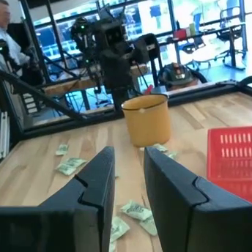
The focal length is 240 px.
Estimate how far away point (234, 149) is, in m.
0.41
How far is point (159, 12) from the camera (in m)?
4.27
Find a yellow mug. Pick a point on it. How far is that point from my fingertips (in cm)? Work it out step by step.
Where the fingertips would meet: at (134, 159), depth ≈ 10.9 cm
Yellow mug: at (146, 120), depth ≈ 52.4 cm
Ahead = object depth - fingertip depth = 52.4 - 10.9 = 41.5 cm
Right of the fingertips ≈ 6.6 cm
Down from the fingertips ≈ -1.4 cm
Straight-line distance = √(ahead² + right² + down²) = √(41.5² + 6.6² + (-1.4)²) = 42.0 cm
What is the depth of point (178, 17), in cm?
425.9
